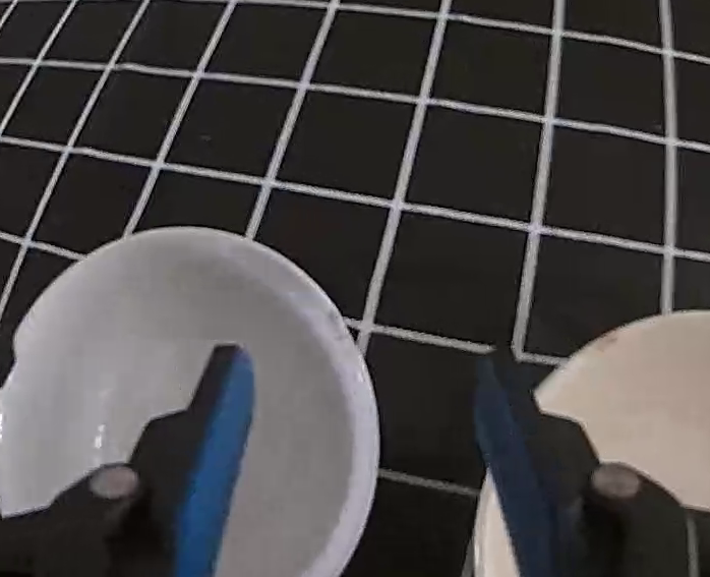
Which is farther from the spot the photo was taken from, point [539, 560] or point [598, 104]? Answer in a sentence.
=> Given point [539, 560] and point [598, 104], the farther one from the lens is point [598, 104].
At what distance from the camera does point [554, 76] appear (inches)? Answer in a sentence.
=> The camera is separated from point [554, 76] by 9.3 inches.
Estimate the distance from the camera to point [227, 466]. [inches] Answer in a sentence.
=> The photo places point [227, 466] at a depth of 3.9 inches.
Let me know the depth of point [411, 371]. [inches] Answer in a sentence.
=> Point [411, 371] sits 8.2 inches from the camera.
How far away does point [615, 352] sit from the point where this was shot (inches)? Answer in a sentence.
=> Along the camera's viewing axis, point [615, 352] is 5.6 inches out.
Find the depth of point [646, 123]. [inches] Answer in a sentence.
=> Measured from the camera, point [646, 123] is 8.8 inches away.
